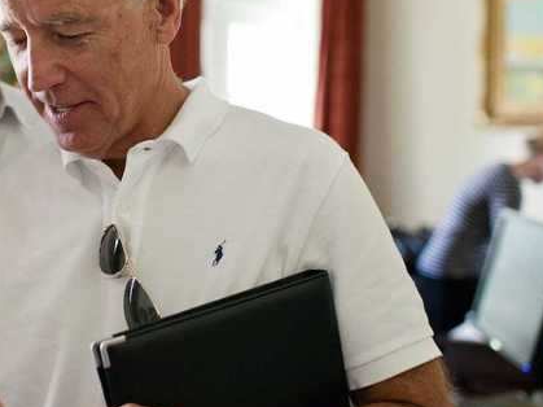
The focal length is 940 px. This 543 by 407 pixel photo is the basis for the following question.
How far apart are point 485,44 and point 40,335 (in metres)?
5.15

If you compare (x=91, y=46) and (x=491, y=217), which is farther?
(x=491, y=217)

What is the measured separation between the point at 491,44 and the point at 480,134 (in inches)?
22.5

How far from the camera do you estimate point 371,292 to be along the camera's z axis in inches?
50.5

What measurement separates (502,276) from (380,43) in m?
3.57

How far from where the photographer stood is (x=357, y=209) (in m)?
1.31

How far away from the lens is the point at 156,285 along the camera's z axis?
130cm

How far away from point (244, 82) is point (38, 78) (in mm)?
4639

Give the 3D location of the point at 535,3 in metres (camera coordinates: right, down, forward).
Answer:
(1.63, -1.24, 5.90)

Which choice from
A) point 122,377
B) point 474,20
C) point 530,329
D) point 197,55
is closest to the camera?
point 122,377

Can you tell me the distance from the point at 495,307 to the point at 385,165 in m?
3.40

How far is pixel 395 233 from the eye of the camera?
18.9ft

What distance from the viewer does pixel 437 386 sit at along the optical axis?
1297 mm

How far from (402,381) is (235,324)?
26cm

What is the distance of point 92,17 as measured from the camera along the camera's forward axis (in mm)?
1210

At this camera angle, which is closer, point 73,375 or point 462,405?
point 73,375

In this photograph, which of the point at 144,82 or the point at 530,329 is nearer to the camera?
the point at 144,82

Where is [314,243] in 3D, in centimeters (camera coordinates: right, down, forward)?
(6, 5, 131)

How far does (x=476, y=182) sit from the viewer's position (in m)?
4.80

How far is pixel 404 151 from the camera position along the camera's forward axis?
6.38 metres

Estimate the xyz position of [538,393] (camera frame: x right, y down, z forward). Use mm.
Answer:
(838, 597, 3045)

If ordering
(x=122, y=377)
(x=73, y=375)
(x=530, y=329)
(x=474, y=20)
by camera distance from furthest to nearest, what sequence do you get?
(x=474, y=20) > (x=530, y=329) > (x=73, y=375) > (x=122, y=377)

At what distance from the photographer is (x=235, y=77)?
5722 mm
